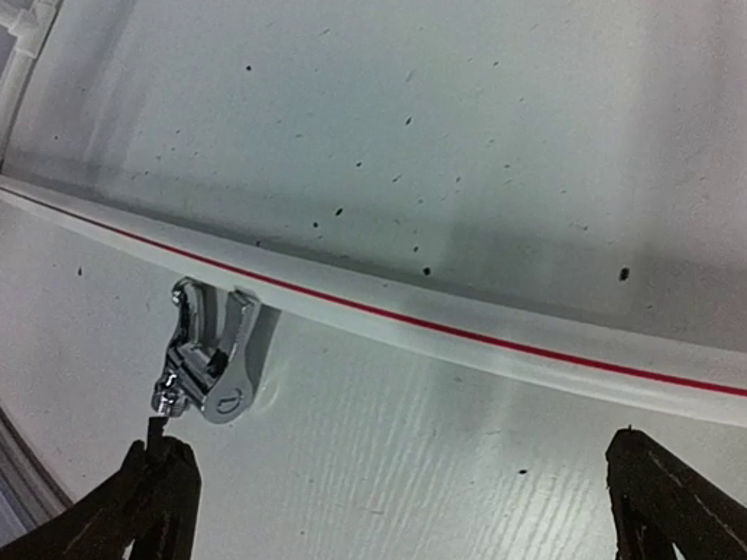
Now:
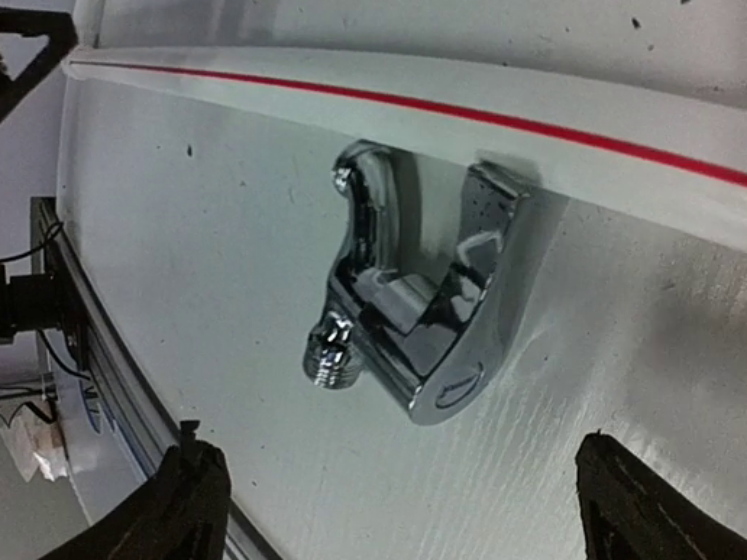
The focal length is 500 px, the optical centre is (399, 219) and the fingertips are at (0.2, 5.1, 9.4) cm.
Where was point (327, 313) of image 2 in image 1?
[166, 369]
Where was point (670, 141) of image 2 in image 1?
[310, 283]
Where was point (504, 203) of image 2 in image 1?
[242, 309]
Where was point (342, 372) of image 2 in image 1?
[173, 406]
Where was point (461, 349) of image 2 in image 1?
[225, 377]
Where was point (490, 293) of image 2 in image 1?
[238, 350]
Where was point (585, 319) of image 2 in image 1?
[290, 370]
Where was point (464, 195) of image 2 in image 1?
[227, 306]
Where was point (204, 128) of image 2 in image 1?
[91, 257]
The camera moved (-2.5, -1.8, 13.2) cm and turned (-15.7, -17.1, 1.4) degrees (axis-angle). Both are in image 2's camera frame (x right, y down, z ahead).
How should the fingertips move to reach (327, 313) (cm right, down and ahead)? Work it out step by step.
Match in image 1: (166, 369)
Lens distortion: too large to triangulate
Depth ≈ 15.1 cm
Right of the camera = (x - centre x) · depth / focal length = (327 - 399) · 15.1 / 500 = -2.2 cm
Down from the camera = (y - centre y) · depth / focal length = (313 - 219) · 15.1 / 500 = 2.8 cm
Offset = (right, down, depth) - fingertips = (-2.2, 2.8, 15.1) - (0.2, 5.1, 9.4) = (-2.4, -2.3, 5.7) cm
Between the fingers? no
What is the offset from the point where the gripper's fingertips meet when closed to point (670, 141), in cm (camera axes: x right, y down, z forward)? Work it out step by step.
Match in image 1: (310, 283)
Lens distortion: too large to triangulate
Depth ≈ 8.4 cm
Right of the camera ≈ 5.1 cm
Down from the camera ≈ -1.5 cm
Offset = (right, down, depth) - fingertips = (5.1, -1.5, 8.4) - (0.2, 5.1, 9.4) = (4.9, -6.6, -1.0) cm
Between the fingers? no
